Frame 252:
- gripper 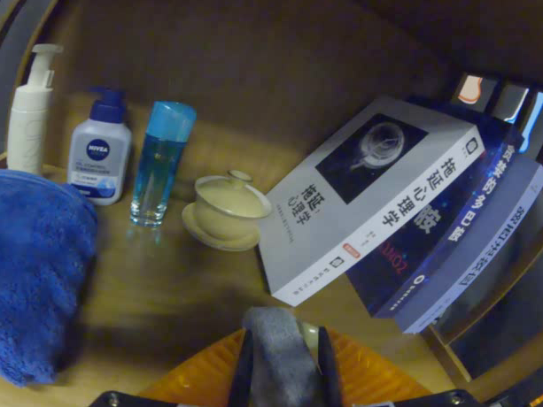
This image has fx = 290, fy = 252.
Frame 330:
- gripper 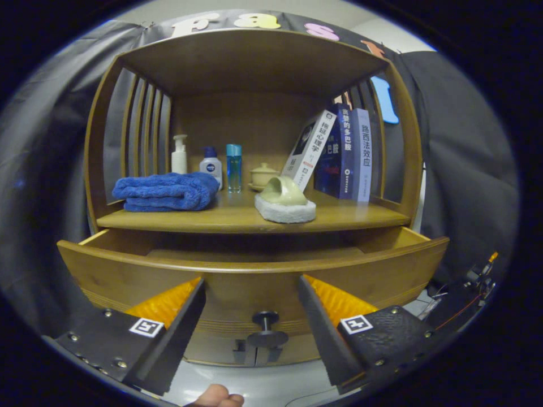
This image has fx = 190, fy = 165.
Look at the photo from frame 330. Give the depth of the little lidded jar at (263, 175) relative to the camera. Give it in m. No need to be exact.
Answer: 0.45 m.
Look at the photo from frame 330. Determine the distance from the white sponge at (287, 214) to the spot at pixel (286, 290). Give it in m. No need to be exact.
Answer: 0.11 m.
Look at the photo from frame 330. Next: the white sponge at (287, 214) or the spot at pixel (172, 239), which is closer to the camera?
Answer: The white sponge at (287, 214).
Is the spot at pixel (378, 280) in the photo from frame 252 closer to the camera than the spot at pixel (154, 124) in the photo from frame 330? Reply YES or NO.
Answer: YES.
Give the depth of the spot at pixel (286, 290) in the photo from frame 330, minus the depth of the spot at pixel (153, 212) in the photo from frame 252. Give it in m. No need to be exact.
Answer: -0.13 m.
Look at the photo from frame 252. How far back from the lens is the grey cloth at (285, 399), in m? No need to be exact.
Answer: 0.09 m.
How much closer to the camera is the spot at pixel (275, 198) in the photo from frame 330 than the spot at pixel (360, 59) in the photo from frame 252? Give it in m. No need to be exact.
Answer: 0.05 m.
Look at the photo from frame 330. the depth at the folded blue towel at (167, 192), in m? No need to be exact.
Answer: 0.25 m.
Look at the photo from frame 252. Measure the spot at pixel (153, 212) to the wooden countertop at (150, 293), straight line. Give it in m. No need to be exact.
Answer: 0.10 m.
